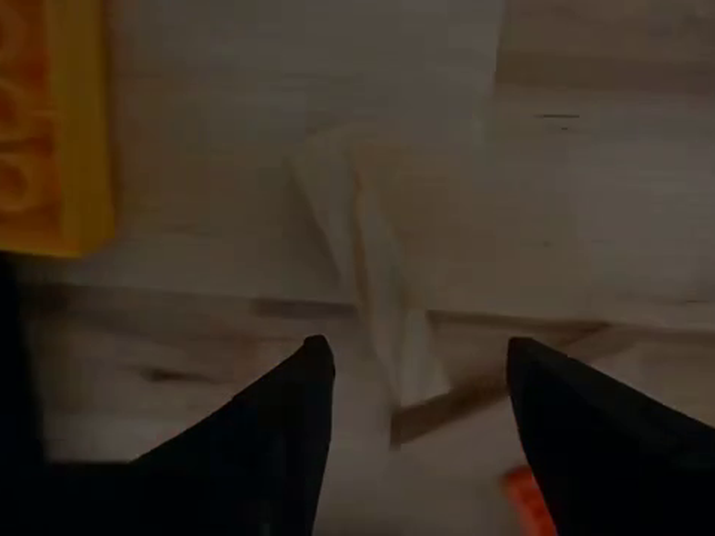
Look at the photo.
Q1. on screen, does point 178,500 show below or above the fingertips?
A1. below

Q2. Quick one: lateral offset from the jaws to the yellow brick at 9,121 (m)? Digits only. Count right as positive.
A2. -0.093

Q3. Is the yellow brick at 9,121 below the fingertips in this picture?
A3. no

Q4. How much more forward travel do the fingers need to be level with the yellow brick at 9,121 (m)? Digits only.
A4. 0.015

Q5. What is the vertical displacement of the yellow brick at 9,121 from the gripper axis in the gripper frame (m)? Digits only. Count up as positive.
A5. 0.051

